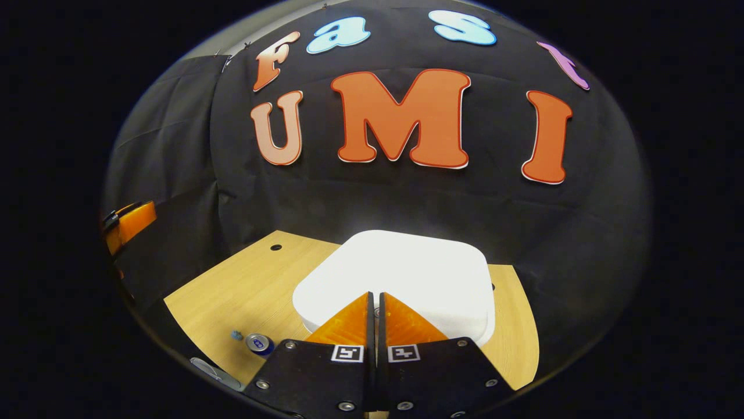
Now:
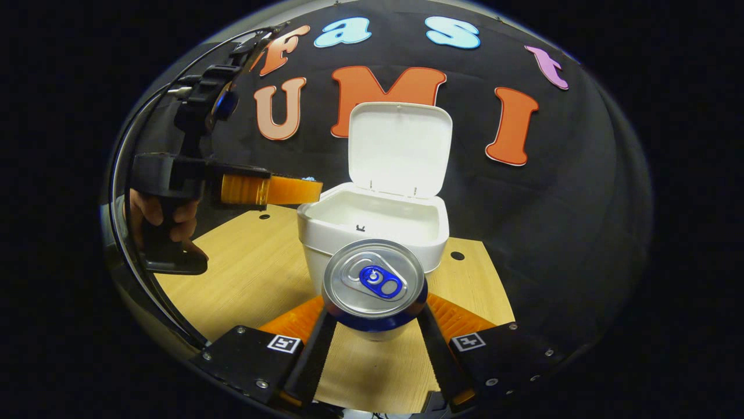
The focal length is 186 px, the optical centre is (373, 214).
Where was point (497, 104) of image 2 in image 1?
[531, 111]
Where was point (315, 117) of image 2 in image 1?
[318, 137]
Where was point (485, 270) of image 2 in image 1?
[516, 302]
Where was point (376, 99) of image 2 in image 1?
[388, 111]
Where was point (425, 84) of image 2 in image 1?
[446, 89]
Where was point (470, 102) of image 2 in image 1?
[501, 110]
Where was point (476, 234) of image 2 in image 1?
[507, 259]
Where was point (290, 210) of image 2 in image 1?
[303, 239]
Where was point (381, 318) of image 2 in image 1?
moved
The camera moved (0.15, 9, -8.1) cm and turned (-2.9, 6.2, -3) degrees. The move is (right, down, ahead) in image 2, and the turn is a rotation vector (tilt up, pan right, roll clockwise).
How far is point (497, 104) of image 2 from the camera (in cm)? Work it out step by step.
Same point in image 1: (531, 111)
Lens distortion: too large to triangulate
Depth by eye ~ 35.4 cm
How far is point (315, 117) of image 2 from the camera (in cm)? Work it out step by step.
Same point in image 1: (318, 137)
Lens distortion: too large to triangulate
Depth by eye ~ 54.5 cm
